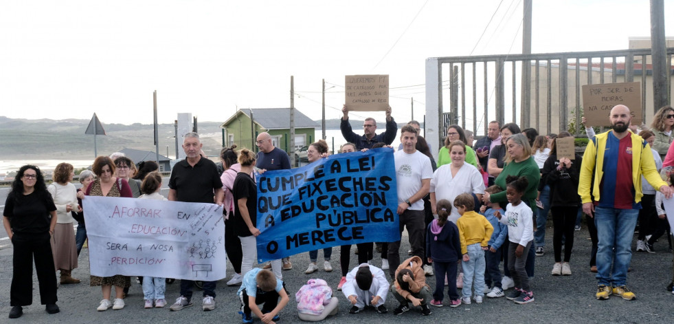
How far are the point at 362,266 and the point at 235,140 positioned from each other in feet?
193

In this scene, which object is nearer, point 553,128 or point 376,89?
point 376,89

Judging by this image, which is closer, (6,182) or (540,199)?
(540,199)

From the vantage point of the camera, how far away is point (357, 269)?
6027mm

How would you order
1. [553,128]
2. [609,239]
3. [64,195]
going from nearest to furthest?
1. [609,239]
2. [64,195]
3. [553,128]

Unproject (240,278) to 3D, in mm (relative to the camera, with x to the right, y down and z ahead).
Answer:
(-1285, 1549, 7527)

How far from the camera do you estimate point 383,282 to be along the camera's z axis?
6016 millimetres

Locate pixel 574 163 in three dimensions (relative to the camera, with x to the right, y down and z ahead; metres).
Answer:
(3.35, 0.02, 8.02)

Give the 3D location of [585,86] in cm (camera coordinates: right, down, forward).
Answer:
(365, -111, 835)

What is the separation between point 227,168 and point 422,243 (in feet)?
9.71

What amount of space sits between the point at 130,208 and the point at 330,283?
2646 millimetres

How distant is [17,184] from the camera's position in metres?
6.44

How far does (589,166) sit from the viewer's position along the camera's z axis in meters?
6.39

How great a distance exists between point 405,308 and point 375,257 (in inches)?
112

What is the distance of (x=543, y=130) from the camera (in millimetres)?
26062

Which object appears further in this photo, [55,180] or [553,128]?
[553,128]

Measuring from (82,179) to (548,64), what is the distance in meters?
8.27

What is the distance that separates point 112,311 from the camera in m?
6.46

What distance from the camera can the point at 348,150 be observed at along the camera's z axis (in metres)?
8.05

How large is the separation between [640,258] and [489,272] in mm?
3115

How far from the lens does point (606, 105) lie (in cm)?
832

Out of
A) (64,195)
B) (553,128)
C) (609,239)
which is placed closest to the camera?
(609,239)

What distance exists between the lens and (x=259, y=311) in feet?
18.6
